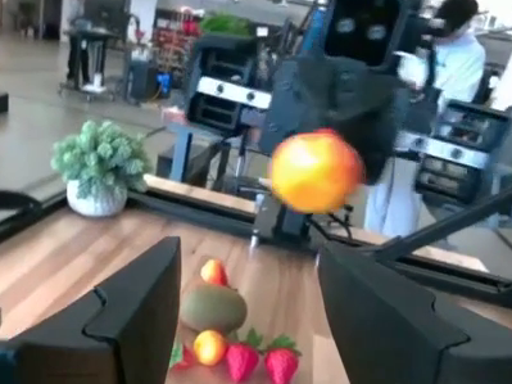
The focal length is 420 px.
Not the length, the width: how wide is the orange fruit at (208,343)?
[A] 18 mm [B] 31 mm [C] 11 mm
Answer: B
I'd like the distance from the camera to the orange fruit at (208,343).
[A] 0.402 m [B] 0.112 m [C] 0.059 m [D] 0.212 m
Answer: A
